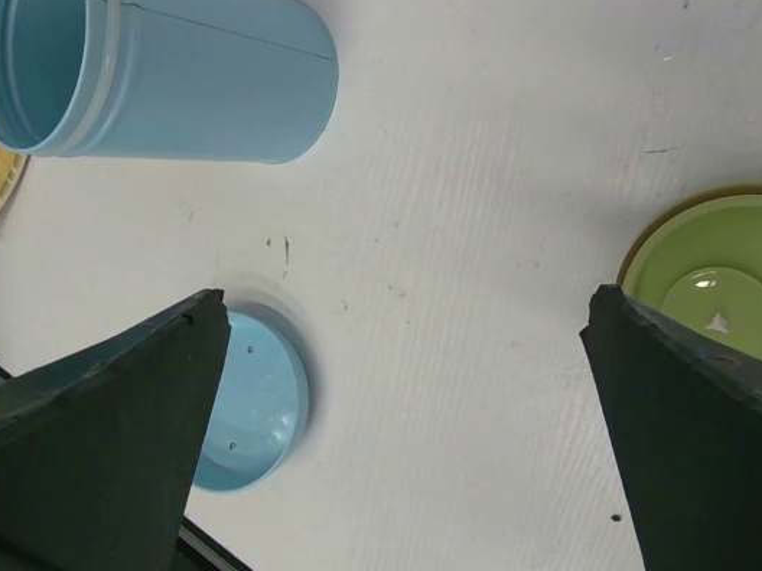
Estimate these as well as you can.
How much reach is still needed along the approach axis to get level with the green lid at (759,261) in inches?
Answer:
2.7
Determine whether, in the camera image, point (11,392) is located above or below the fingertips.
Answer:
below
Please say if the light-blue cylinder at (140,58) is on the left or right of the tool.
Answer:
left
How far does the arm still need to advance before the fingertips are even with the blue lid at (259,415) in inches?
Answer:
3.3
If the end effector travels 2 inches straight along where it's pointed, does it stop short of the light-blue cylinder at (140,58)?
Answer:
yes
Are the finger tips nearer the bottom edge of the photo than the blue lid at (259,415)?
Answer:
no
